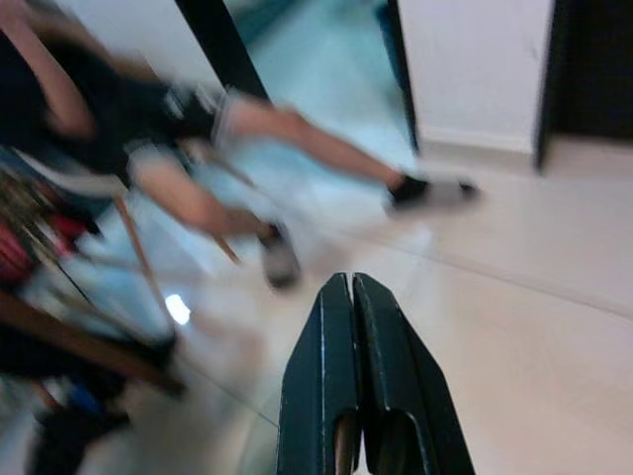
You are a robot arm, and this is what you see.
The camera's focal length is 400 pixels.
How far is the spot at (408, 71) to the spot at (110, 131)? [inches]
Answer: 29.1 in
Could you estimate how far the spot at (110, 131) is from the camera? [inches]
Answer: 36.5 in
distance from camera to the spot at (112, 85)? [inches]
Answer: 36.5 in
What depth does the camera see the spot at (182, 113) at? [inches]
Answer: 38.1 in
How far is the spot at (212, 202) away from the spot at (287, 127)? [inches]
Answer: 11.5 in
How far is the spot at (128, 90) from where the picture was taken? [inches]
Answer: 36.8 in
